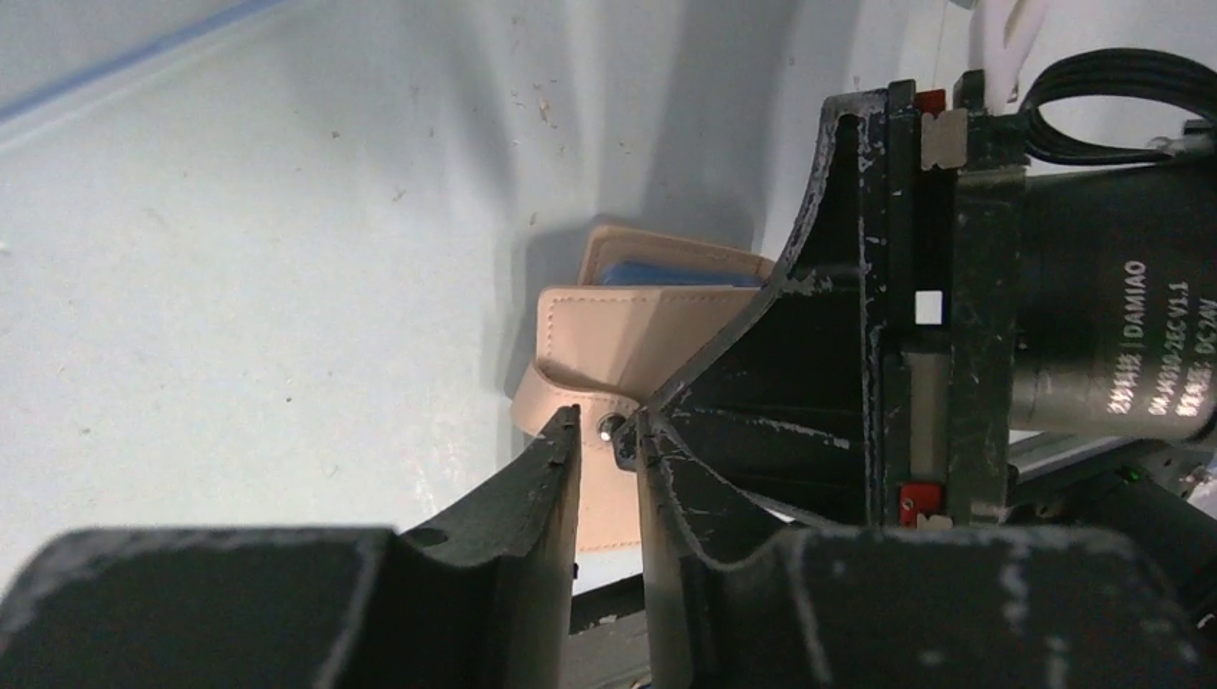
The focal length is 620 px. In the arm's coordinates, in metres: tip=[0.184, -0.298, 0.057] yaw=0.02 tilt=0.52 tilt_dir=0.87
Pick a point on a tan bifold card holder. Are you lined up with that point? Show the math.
Tan bifold card holder: pixel (619, 333)
Where the gripper would land: (558, 350)
Gap right in the image ≈ 0.018 m
Gap up in the image ≈ 0.003 m
Image right, in the arm's axes = (cos(yaw), sin(yaw)) = (cos(0.02), sin(0.02)) = (1.000, 0.020)
Image up, in the arm's axes = (-sin(yaw), cos(yaw)) = (-0.020, 1.000)
Move = gap right × image right + gap up × image up = 0.018 × (1.000, 0.020) + 0.003 × (-0.020, 1.000) = (0.018, 0.003) m
Target = tip + move = (0.184, -0.298) + (0.018, 0.003) = (0.202, -0.295) m
Distance to move = √(0.018² + 0.003²) = 0.018 m
Lined up (within 0.02 m)? 0.018 < 0.02, so yes
